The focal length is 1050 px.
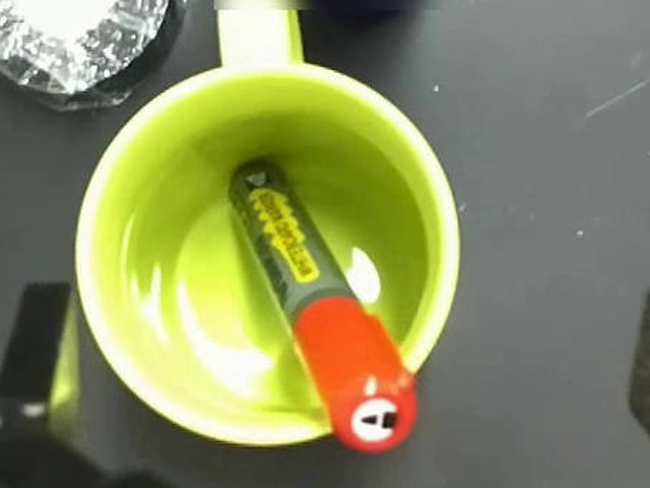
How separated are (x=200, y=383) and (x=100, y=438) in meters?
0.06

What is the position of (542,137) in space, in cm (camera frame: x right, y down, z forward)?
(6.5, -3.3, 33.3)

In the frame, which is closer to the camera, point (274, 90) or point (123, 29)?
point (274, 90)

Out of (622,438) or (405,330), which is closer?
(405,330)

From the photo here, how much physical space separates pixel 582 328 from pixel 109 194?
15.4 centimetres

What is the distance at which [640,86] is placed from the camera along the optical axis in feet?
1.09

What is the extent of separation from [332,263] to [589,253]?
0.318 feet

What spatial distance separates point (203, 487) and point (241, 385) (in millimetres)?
36

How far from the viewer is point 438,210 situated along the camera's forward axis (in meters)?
0.24

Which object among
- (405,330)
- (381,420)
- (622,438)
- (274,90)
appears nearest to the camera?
(381,420)

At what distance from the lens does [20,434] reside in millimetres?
111

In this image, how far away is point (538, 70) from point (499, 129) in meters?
0.02

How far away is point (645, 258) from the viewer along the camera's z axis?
0.33m

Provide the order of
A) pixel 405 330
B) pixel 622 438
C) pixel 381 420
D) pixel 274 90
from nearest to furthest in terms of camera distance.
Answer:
pixel 381 420 → pixel 274 90 → pixel 405 330 → pixel 622 438

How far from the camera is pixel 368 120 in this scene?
246mm

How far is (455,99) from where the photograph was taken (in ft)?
1.10

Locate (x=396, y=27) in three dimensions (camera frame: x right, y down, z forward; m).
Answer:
(0.022, -0.070, 0.341)

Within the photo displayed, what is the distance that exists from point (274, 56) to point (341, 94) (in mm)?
26

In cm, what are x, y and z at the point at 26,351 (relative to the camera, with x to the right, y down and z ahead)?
(-3.8, 1.4, 13.0)

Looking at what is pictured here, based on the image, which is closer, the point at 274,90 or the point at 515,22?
the point at 274,90

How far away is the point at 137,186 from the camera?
0.861 feet

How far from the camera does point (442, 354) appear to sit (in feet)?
1.07

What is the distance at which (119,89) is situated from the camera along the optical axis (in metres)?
0.34
